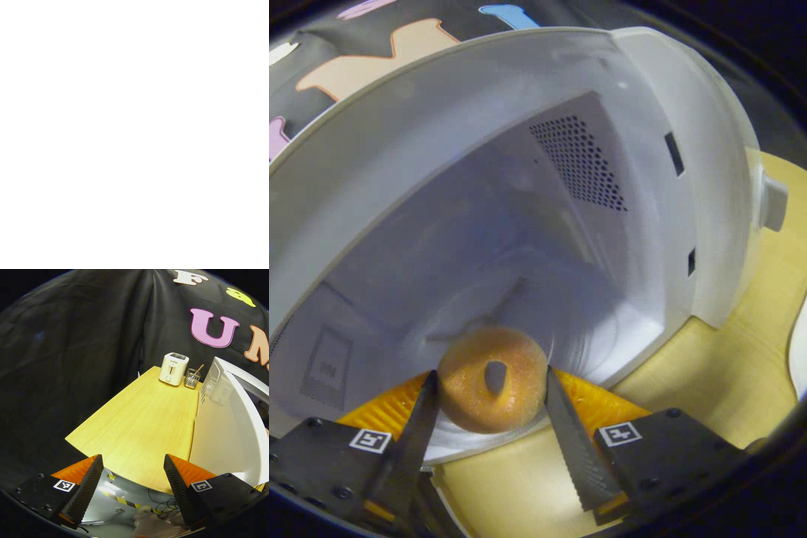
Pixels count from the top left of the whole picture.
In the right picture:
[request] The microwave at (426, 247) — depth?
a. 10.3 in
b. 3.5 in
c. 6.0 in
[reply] a. 10.3 in
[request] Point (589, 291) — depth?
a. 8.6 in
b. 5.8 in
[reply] a. 8.6 in
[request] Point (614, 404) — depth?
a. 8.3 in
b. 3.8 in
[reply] b. 3.8 in
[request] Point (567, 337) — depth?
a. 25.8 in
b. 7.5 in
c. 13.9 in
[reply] b. 7.5 in
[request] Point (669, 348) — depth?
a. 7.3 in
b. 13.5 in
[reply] a. 7.3 in
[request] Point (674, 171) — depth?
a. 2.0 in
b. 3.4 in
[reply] b. 3.4 in
